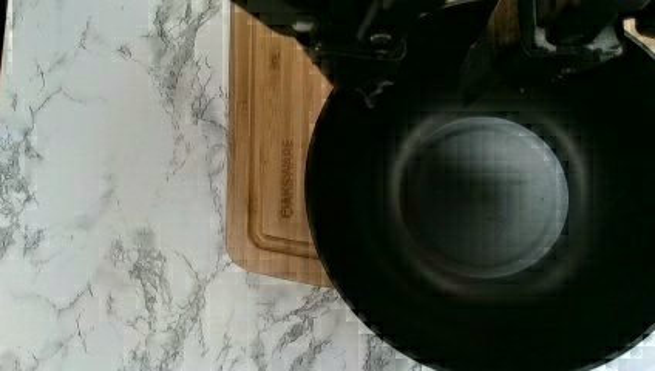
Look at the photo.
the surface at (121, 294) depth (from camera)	33.3 centimetres
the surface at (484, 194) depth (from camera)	26.9 centimetres
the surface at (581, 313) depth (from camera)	22.7 centimetres
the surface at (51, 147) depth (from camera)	36.2 centimetres
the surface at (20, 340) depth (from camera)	34.8 centimetres
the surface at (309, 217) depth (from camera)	22.1 centimetres
